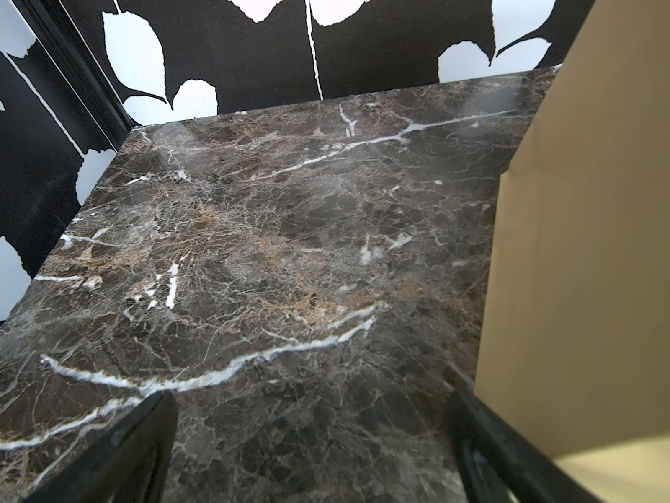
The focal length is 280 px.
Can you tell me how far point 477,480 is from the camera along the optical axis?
0.284ft

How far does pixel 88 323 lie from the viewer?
0.19 metres

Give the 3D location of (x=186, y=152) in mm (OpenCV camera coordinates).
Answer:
(-177, -109, 316)

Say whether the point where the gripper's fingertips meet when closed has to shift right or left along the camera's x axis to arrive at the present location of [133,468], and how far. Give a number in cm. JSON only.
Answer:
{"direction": "left", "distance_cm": 4.5}

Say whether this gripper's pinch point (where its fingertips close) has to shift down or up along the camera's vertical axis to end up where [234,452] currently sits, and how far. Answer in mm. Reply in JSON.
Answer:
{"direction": "down", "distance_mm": 49}

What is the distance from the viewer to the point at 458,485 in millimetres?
134

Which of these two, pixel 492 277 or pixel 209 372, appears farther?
pixel 492 277

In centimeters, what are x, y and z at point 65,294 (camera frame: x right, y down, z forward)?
(-21.7, 3.2, 20.9)

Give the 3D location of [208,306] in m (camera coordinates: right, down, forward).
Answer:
(-0.091, 0.036, 0.195)

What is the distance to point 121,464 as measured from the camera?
0.07 m

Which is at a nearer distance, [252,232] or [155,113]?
[252,232]

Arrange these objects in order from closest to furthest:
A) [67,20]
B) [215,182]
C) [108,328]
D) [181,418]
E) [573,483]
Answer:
[573,483] → [181,418] → [108,328] → [215,182] → [67,20]

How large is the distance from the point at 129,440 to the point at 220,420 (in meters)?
0.10

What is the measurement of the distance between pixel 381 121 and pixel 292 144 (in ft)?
0.34

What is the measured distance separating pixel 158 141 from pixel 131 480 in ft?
1.19

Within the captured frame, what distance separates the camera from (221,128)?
0.34 meters

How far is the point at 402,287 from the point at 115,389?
0.630ft

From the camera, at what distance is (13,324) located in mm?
196

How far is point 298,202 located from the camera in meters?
0.25

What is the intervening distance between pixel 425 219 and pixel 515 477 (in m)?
0.18

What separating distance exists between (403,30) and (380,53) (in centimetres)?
3.3

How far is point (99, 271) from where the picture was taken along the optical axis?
8.68 inches

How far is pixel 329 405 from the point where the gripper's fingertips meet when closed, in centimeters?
6.6

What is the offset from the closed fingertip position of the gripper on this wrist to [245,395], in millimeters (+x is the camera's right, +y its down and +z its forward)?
(-44, 29, 64)

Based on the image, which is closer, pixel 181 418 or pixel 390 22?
pixel 181 418

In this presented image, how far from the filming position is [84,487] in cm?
5.5

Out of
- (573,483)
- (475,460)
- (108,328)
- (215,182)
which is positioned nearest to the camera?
(573,483)
